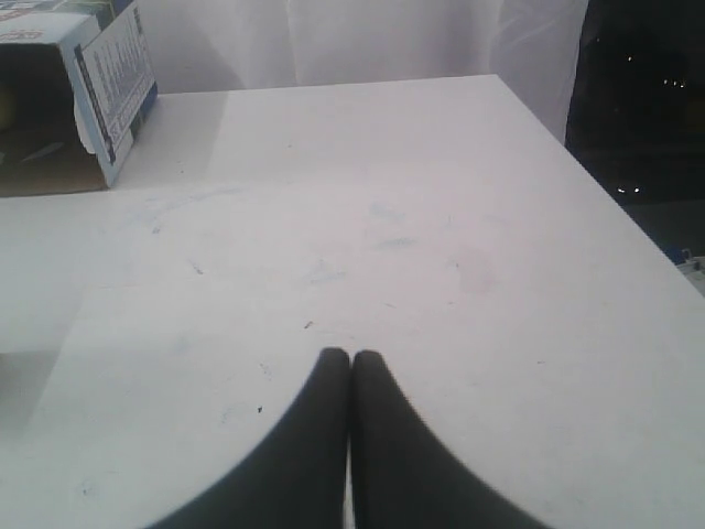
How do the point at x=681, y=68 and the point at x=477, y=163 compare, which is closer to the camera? the point at x=477, y=163
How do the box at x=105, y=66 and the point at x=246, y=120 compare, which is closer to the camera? the box at x=105, y=66
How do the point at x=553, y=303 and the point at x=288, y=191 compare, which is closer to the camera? the point at x=553, y=303
